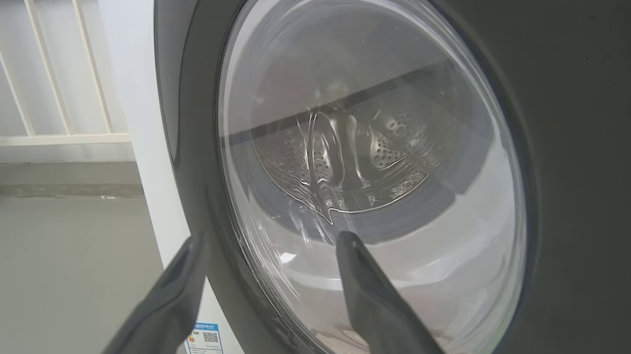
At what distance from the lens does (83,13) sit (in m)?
1.00

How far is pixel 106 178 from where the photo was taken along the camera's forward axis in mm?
1142

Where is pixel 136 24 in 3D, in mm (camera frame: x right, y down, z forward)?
(-204, -176, 365)

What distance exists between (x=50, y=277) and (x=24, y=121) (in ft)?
2.07

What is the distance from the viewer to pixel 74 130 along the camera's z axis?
1137 millimetres

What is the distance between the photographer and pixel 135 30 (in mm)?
366

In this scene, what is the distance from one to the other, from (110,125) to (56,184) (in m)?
0.32

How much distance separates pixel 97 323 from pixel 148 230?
36.9 cm

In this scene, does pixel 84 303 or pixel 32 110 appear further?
pixel 32 110

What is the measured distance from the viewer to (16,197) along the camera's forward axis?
1170 mm

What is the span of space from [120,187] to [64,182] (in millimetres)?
218

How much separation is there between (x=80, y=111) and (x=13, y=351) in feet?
2.78

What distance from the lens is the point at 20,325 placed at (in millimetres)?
654

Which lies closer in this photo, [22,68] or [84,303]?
[84,303]

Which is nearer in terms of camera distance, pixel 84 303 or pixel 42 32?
pixel 84 303

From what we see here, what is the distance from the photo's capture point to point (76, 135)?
1.11m

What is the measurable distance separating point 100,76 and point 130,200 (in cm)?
46.1

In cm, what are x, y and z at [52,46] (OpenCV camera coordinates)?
(-89.1, -45.5, 102.7)

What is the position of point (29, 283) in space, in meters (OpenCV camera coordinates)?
(-0.804, 0.296, 0.778)

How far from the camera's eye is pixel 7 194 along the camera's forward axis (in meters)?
1.13

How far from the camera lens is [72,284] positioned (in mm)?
783
